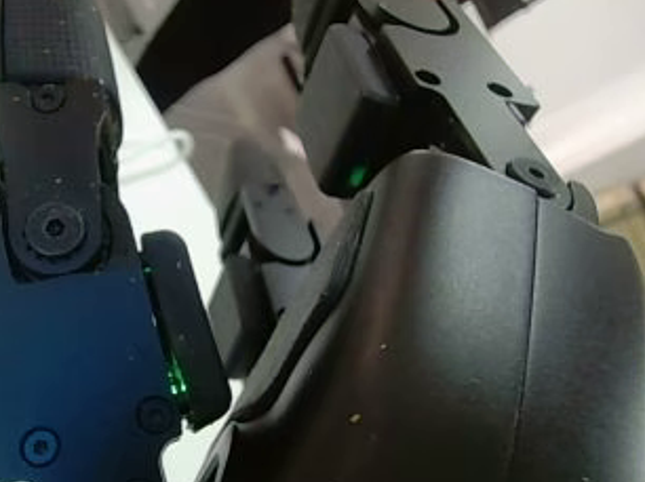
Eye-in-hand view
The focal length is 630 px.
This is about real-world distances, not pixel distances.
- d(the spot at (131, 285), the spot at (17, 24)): 4.0 centimeters.
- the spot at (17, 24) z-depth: 8.2 centimeters.
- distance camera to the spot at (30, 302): 7.0 centimeters.
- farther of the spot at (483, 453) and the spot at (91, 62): The spot at (91, 62).
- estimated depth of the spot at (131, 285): 7.4 centimeters.
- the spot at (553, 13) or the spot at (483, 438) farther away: The spot at (553, 13).
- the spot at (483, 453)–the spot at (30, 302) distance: 5.2 centimeters.
